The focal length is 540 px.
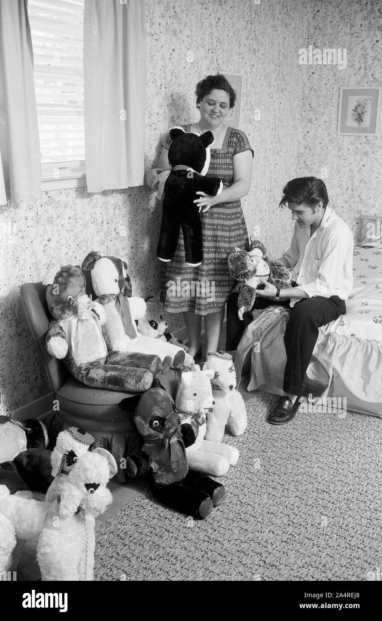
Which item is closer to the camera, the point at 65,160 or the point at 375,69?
the point at 65,160

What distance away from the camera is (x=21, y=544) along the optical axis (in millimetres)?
1646

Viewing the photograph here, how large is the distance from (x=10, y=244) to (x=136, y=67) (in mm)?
1013

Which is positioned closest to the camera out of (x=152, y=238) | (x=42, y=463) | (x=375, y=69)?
(x=42, y=463)

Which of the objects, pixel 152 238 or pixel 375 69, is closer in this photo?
pixel 152 238

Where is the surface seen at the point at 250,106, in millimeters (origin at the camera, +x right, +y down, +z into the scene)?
(414, -1418, 3781)

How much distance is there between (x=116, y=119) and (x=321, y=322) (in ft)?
4.43

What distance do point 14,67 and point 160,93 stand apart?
1.07m

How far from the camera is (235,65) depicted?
3496mm

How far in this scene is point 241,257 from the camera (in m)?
2.65

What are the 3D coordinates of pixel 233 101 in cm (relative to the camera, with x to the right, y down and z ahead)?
(22, -106, 276)

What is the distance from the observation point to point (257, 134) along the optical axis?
3.95 metres

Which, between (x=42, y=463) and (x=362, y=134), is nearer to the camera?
(x=42, y=463)

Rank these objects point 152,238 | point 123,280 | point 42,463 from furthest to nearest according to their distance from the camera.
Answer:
point 152,238 > point 123,280 > point 42,463

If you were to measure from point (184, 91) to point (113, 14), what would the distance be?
2.49 feet

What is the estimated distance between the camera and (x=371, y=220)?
4.45 m

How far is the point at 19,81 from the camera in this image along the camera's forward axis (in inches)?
78.7

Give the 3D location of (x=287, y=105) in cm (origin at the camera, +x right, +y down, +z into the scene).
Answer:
(77, -164, 433)

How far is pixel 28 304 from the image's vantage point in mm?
2152

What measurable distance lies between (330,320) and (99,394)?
1.21 meters

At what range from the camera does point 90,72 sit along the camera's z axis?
2.31 meters

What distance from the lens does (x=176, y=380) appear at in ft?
7.27

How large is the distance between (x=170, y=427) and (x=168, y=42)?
205 cm
